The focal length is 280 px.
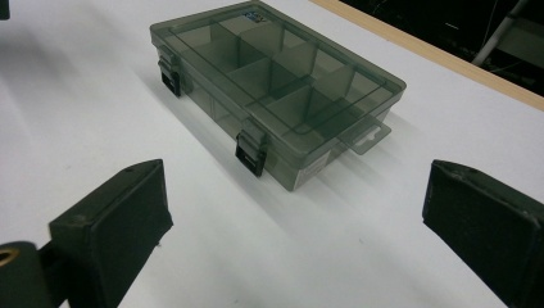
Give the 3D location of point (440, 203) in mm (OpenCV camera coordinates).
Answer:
(53, 16, 87)

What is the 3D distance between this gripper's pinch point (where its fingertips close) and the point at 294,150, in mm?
60

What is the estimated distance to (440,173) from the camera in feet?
0.283

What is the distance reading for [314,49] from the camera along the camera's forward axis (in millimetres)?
281

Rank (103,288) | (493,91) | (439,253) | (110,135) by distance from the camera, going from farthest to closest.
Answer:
(493,91) > (110,135) > (439,253) > (103,288)

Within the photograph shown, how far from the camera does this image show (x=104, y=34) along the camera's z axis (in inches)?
12.79

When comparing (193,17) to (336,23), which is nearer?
(193,17)

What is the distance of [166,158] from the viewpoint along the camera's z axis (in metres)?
0.215

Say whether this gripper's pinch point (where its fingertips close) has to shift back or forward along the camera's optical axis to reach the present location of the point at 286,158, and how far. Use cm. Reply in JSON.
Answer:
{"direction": "forward", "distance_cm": 6.6}

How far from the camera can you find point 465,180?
3.09 inches

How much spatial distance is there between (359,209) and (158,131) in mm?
172

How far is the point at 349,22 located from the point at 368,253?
35.1cm

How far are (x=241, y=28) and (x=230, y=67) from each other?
4.4 cm

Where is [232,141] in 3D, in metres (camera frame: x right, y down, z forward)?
(-0.032, -0.010, 0.233)

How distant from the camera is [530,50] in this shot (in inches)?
48.18

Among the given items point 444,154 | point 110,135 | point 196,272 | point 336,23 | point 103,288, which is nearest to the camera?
point 103,288

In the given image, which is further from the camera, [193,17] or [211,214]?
[193,17]

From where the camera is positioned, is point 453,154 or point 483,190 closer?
point 483,190

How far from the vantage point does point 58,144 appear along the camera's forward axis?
214 millimetres

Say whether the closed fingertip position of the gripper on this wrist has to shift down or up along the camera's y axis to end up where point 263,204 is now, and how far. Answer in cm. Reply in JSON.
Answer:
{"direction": "down", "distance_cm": 3.0}

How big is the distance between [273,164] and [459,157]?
17.3 cm

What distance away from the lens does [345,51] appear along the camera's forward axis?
26.3cm

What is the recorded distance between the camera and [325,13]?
1.401 ft

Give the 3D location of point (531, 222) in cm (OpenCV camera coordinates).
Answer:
(5.8, 1.5, 6.1)

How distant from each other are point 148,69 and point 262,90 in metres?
0.125

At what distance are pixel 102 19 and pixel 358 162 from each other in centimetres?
35.3

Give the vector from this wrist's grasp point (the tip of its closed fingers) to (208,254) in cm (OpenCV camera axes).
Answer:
(-4.7, 5.6, 5.8)
